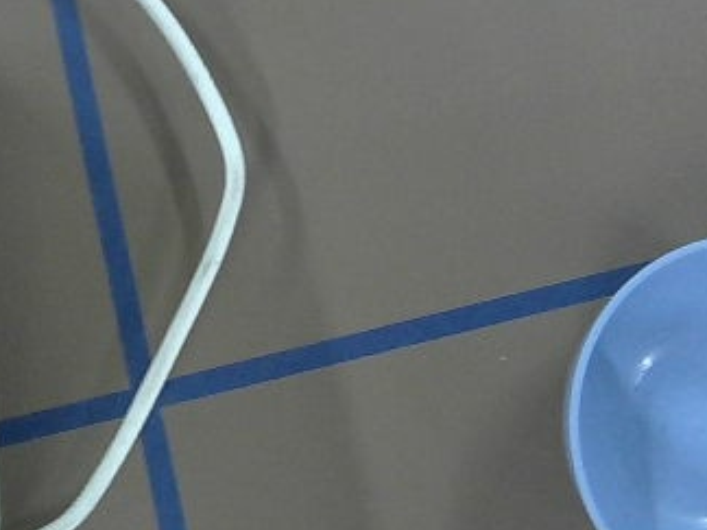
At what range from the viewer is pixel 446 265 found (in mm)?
408

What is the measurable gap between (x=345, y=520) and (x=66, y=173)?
0.173 meters

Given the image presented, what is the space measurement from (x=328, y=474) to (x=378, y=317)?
6.3cm

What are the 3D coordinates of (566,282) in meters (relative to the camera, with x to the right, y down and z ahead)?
(0.085, 0.007, 0.414)

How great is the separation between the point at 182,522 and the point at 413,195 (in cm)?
15.5

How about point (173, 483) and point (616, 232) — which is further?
point (616, 232)

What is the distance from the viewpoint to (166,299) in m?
0.393

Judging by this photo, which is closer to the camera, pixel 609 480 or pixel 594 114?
pixel 609 480

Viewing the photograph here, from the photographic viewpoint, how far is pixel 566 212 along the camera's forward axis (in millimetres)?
416

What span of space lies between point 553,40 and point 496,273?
101 millimetres

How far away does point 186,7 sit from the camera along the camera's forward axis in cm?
40.3

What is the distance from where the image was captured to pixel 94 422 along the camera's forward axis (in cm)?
38.5

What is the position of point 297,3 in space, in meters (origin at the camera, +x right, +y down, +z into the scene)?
(-0.023, -0.107, 0.409)

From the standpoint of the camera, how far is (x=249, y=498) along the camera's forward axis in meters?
0.390

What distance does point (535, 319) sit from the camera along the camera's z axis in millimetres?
411

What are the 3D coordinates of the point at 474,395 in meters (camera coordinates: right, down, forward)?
(0.047, 0.051, 0.405)

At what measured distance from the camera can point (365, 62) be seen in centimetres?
41.0

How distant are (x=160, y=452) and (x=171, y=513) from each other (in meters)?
0.023

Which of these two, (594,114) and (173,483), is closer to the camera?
(173,483)

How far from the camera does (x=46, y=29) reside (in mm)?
396

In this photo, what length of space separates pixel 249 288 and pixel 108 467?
0.281ft
